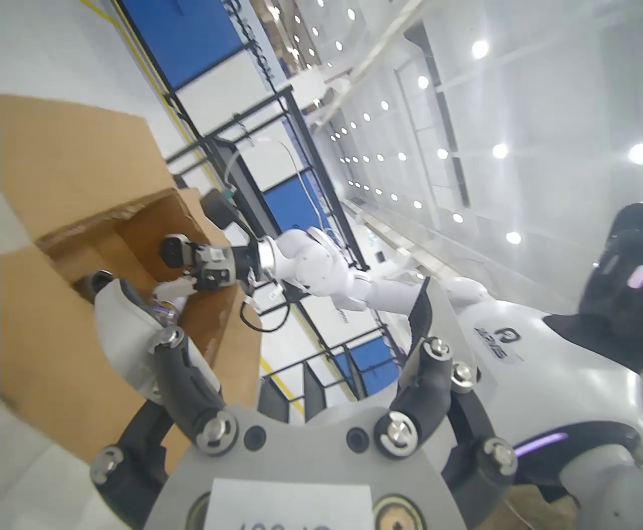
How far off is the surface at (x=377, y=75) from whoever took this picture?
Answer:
480.8 centimeters
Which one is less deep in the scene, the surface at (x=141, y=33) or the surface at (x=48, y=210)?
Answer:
the surface at (x=48, y=210)
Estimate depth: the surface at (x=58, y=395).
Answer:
13.4 centimeters
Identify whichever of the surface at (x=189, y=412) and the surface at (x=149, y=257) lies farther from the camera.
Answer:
the surface at (x=149, y=257)
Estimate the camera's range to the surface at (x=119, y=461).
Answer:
6.4 centimeters
